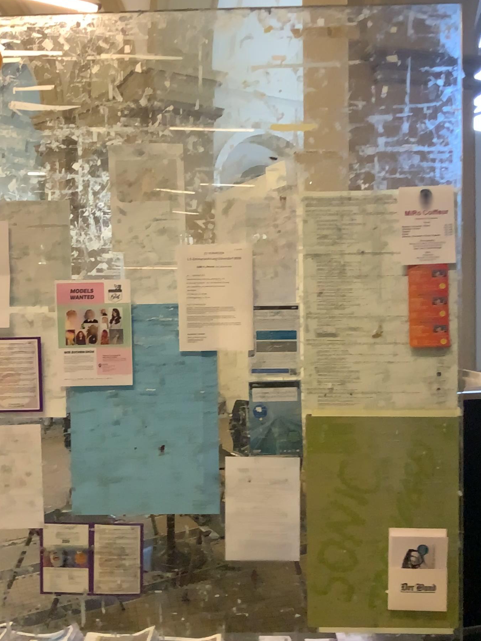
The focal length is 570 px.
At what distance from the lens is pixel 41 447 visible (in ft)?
5.39

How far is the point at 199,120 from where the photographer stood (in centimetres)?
158

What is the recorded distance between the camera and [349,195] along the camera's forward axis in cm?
160

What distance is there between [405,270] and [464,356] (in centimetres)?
32

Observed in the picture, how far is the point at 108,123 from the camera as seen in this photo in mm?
1585

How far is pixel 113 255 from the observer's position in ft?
5.27

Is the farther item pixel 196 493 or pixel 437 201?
pixel 196 493

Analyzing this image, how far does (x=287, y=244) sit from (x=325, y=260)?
0.38 ft

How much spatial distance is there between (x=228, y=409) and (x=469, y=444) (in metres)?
1.32

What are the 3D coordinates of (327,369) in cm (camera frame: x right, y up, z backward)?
(25, -14, -161)

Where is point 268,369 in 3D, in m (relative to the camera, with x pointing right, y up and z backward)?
(0.08, -0.14, -1.61)

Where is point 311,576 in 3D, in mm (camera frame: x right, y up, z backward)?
(204, -731, -1637)

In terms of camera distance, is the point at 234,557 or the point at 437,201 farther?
the point at 234,557

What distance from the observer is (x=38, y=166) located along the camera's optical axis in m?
1.61

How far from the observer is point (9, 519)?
1670mm

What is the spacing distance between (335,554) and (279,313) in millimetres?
702

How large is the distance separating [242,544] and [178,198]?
1005mm

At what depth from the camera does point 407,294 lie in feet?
5.16

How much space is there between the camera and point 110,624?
7.48ft

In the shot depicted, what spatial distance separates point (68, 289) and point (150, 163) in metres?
0.42
